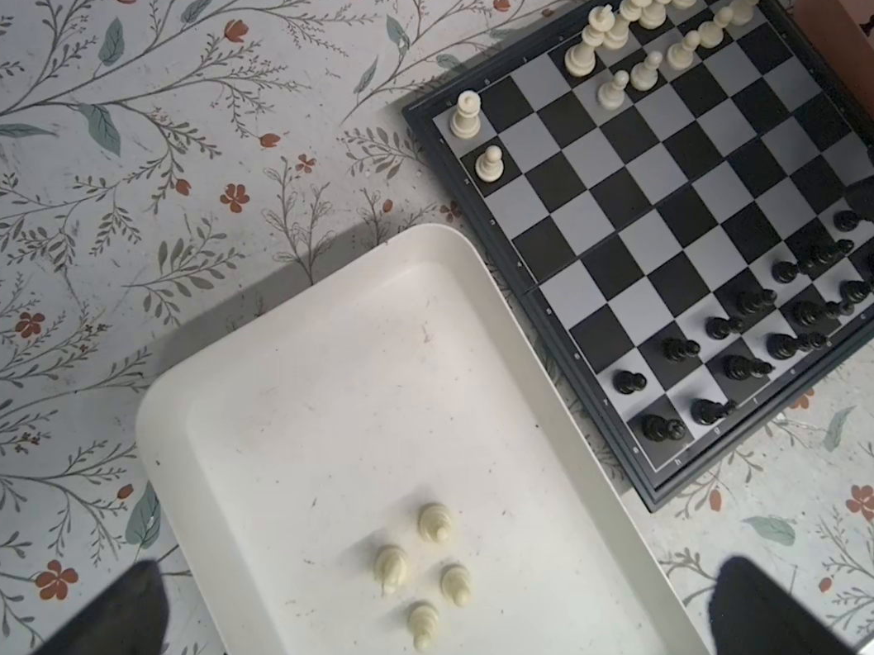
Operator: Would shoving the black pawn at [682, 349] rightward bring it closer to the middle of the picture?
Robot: No
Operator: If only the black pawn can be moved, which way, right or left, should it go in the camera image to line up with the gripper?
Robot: Left
